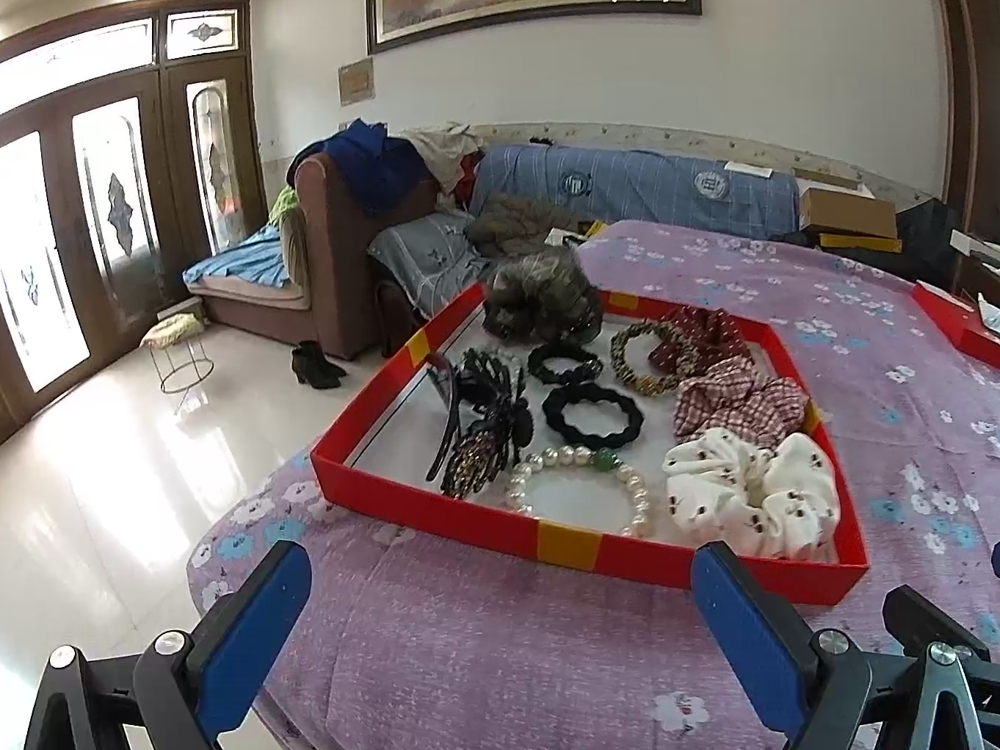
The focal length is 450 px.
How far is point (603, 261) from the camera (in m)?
0.55
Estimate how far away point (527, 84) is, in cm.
181.6
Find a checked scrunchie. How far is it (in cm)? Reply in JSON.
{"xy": [733, 401], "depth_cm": 24.3}
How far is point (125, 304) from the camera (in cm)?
228.2
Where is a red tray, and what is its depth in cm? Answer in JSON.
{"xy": [432, 511], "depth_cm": 18.9}
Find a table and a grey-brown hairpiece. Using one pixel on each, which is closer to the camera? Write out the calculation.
Table: pixel (542, 694), depth ≈ 13.7 cm
Grey-brown hairpiece: pixel (539, 298), depth ≈ 30.8 cm
Compare the depths: 13.7 < 30.8
Closer: table
